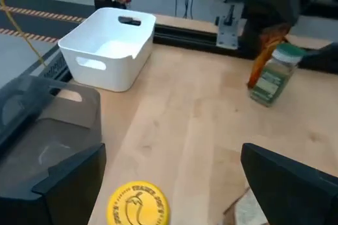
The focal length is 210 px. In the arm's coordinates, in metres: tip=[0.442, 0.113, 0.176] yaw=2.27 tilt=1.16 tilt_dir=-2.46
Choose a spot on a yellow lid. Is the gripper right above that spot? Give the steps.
Yellow lid: at (137, 207)
Going straight down, the gripper lands at: (164, 210)
Offset right in the picture ≈ -0.020 m
Offset up in the picture ≈ 0.003 m
Picture right, in the arm's axes = (cos(yaw), sin(yaw)) = (cos(2.27), sin(2.27)) = (-0.644, 0.765)
Picture up, in the arm's axes = (-sin(yaw), cos(yaw)) = (-0.765, -0.644)
Move = offset right × picture right + offset up × picture up = -0.020 × (-0.644, 0.765) + 0.003 × (-0.765, -0.644) = (0.011, -0.017) m
Target = tip + move = (0.442, 0.113) + (0.011, -0.017) = (0.453, 0.096) m
Distance to move = √(0.011² + (-0.017)²) = 0.02025 m
Lined up (within 0.02 m)? 0.02025 ≥ 0.02, so no
